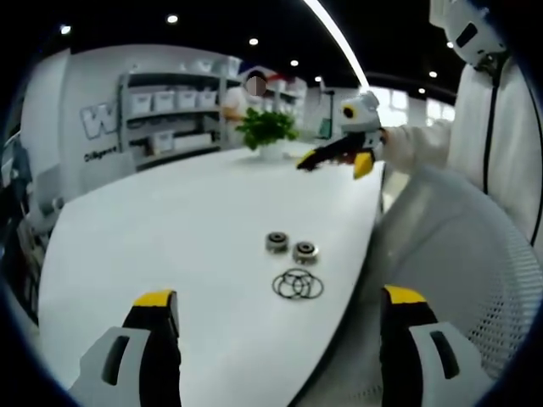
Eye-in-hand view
Give me the depth of pixel <293, 82>. Give it in cm. Answer: Maybe 378.3 centimetres.
Tell me the distance between the camera and pixel <346, 284>. Give it in cm. Answer: I'd estimate 23.4 centimetres.
How much larger is the depth of pixel <266, 104> than that of pixel <250, 178>? Give it in cm. Answer: 273.5 centimetres, approximately.
From where this photo was taken, how far away is pixel <167, 326>? Give it in cm. Answer: Maybe 6.2 centimetres.
how far is it pixel <266, 104> to pixel <346, 284>
Give it in cm. Answer: 396.1 centimetres or so.
What is the distance between the camera and pixel <197, 84>? Give it in cm. Answer: About 211.1 centimetres.
How far away does pixel <132, 258> sit from the point where this was shot? Give it in cm. Answer: Somewhere near 25.1 centimetres.
